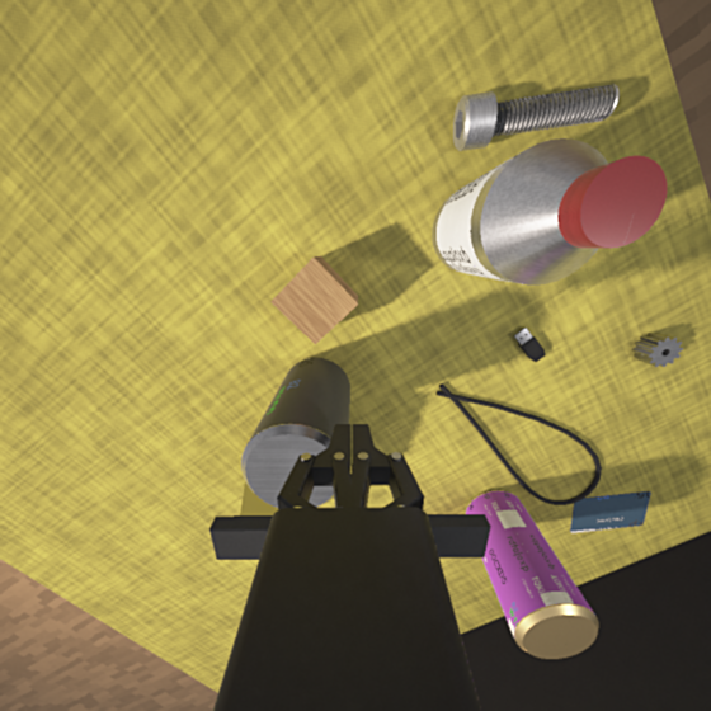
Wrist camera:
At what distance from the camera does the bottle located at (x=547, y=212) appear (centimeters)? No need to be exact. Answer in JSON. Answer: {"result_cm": 12}
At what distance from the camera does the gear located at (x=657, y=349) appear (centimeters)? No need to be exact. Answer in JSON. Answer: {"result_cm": 26}
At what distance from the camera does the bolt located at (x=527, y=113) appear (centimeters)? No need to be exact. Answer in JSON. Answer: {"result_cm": 20}
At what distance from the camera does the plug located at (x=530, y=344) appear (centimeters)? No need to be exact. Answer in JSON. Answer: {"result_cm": 27}
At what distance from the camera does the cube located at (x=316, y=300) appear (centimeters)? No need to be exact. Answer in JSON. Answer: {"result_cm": 22}
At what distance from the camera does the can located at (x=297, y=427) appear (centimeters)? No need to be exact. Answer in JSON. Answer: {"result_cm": 17}
